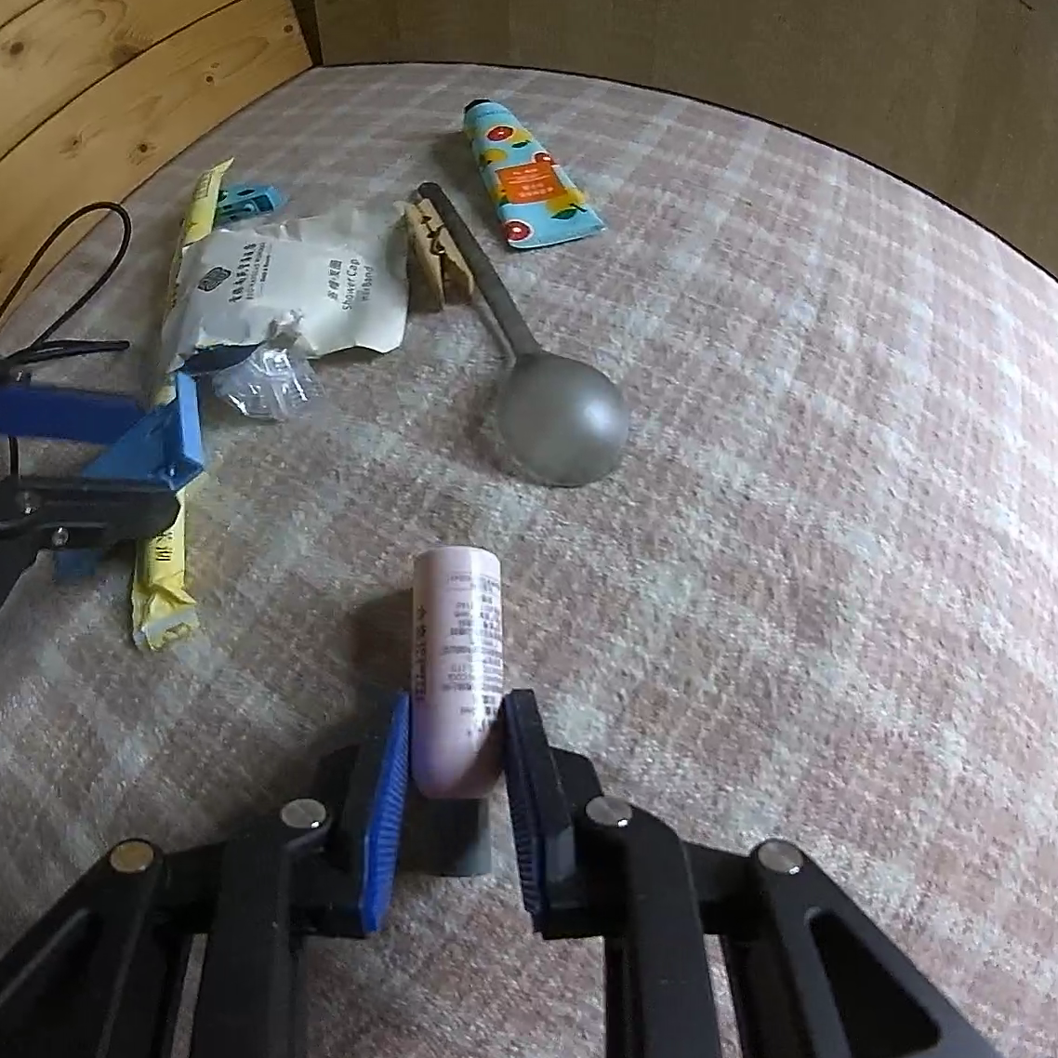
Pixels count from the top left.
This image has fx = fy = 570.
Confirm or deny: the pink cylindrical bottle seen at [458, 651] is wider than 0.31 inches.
Yes.
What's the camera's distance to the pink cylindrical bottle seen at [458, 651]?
The camera sees the pink cylindrical bottle seen at [458, 651] at a depth of 117 millimeters.
